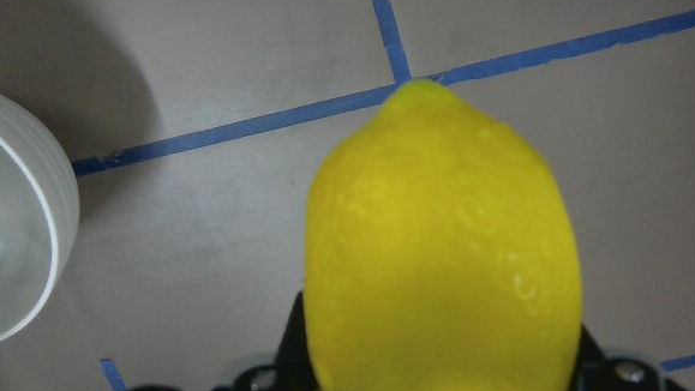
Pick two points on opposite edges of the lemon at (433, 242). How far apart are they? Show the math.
Actual span ≈ 6.1 cm
Edges: (305, 242), (575, 242)
Apparent span = 575 − 305 = 270 px
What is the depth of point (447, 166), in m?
0.118
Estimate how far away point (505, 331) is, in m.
0.110
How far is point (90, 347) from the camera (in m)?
0.380
